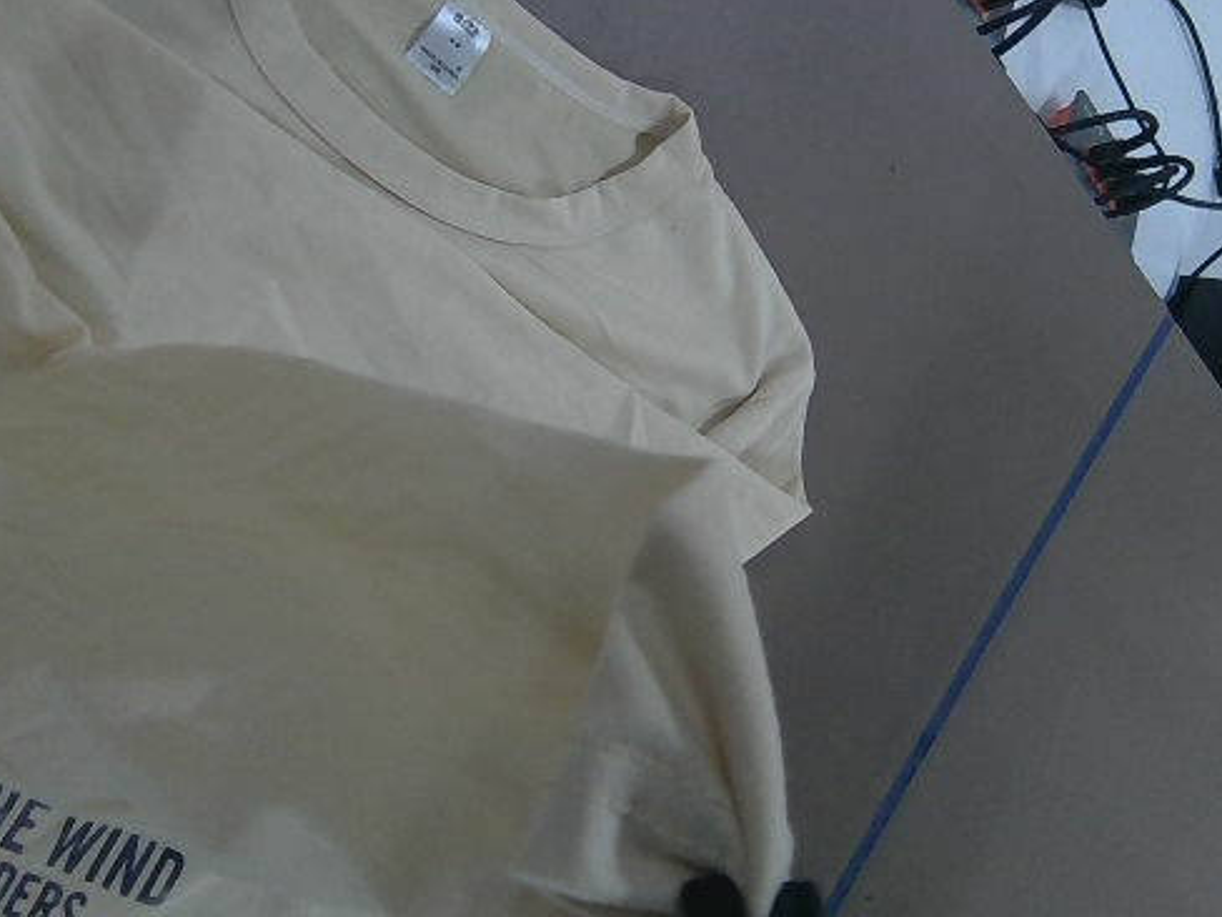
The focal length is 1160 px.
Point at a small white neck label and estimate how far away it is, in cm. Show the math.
Pixel: (449, 51)
Edges: (426, 77), (473, 18)
Apparent size = √((473 − 426)² + (77 − 18)²) = 75 px
Actual size ≈ 2.6 cm
Depth = focal length × actual size ÷ apparent size = 1160 × 2.6 ÷ 75 = 40.2 cm
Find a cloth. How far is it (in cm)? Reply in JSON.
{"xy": [336, 409], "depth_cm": 22.6}
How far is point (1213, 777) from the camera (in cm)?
73.7
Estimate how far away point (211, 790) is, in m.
0.200
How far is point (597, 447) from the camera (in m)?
0.197
